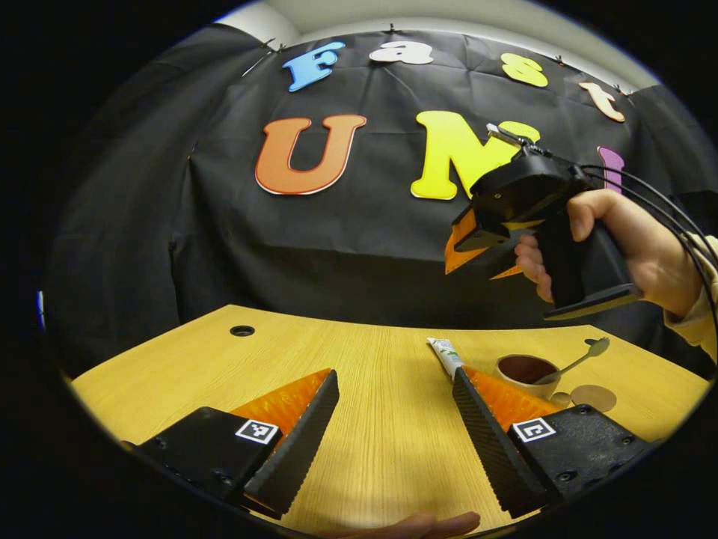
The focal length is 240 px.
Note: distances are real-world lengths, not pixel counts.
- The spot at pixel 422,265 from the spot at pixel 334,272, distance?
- 20.1 centimetres
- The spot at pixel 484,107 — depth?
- 44.2 centimetres
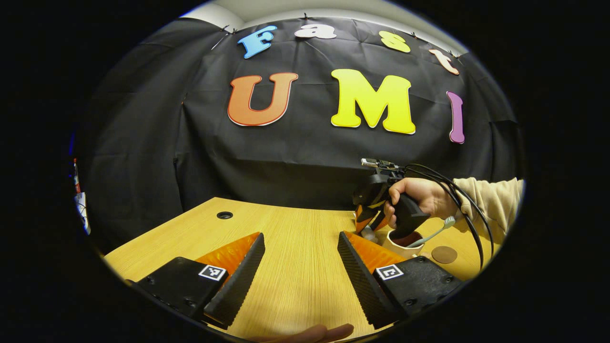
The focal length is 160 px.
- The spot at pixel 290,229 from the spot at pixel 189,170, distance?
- 52.4 centimetres
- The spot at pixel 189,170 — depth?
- 53.0 centimetres
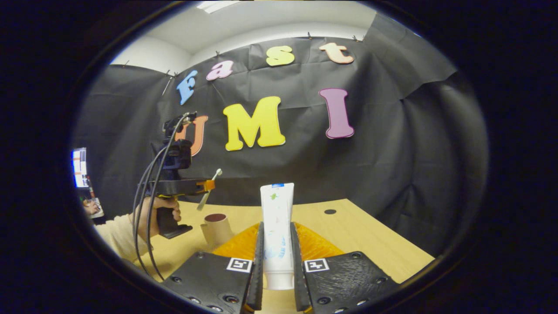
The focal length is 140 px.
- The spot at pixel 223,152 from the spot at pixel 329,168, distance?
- 59.7 centimetres
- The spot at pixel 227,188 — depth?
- 75.7 centimetres
